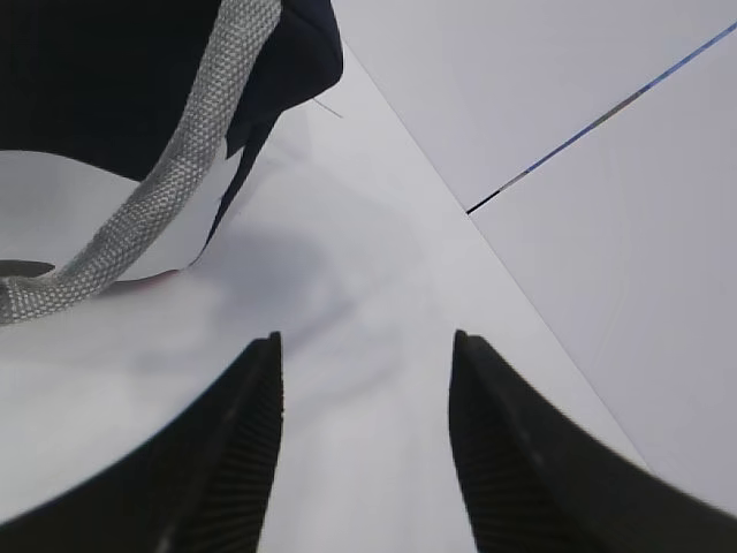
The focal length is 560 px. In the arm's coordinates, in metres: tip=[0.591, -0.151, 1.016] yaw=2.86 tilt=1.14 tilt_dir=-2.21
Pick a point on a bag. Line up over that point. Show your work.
Bag: at (115, 69)
Where the gripper would land: (68, 521)
Gap right in the picture ≈ -0.059 m (as if seen from straight overhead; perspective puts the point's pixel right of the landing spot)
Gap up in the picture ≈ 0.107 m
Picture right, in the arm's axes = (cos(yaw), sin(yaw)) = (cos(2.86), sin(2.86)) = (-0.961, 0.278)
Picture up, in the arm's axes = (-sin(yaw), cos(yaw)) = (-0.278, -0.961)
Move = gap right · picture right + gap up · picture up = -0.059 · (-0.961, 0.278) + 0.107 · (-0.278, -0.961) = (0.027, -0.119) m
Goal = tip + move = (0.591, -0.151) + (0.027, -0.119) = (0.618, -0.270) m
Length of the move = √(0.027² + (-0.119)²) = 0.122 m
Lined up to begin with (within 0.02 m)? 0.122 ≥ 0.02, so no
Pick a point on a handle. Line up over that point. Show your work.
Handle: at (173, 173)
Where the gripper would land: (68, 521)
Gap right in the picture ≈ -0.033 m (as if seen from straight overhead; perspective puts the point's pixel right of the landing spot)
Gap up in the picture ≈ 0.081 m
Picture right, in the arm's axes = (cos(yaw), sin(yaw)) = (cos(2.86), sin(2.86)) = (-0.961, 0.278)
Picture up, in the arm's axes = (-sin(yaw), cos(yaw)) = (-0.278, -0.961)
Move = gap right · picture right + gap up · picture up = -0.033 · (-0.961, 0.278) + 0.081 · (-0.278, -0.961) = (0.009, -0.087) m
Goal = tip + move = (0.591, -0.151) + (0.009, -0.087) = (0.600, -0.238) m
Length of the move = √(0.009² + (-0.087)²) = 0.087 m
Lined up to begin with (within 0.02 m)? 0.087 ≥ 0.02, so no
